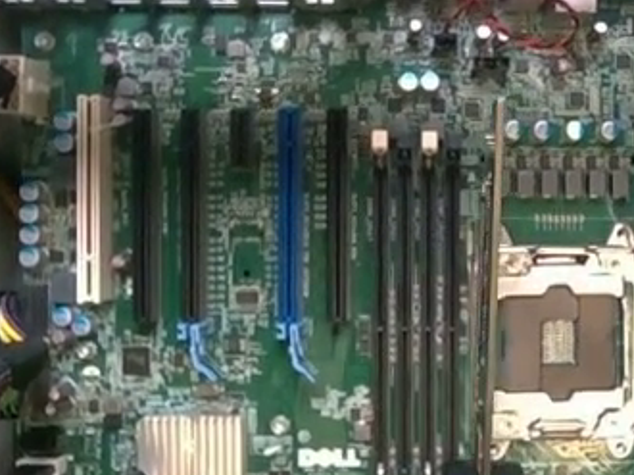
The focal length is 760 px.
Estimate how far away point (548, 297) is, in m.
0.332
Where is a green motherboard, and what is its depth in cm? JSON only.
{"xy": [268, 337], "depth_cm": 32.9}
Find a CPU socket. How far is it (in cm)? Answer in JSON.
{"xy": [571, 302], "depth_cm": 33.2}
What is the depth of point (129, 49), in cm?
32.7
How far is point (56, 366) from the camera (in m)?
0.325
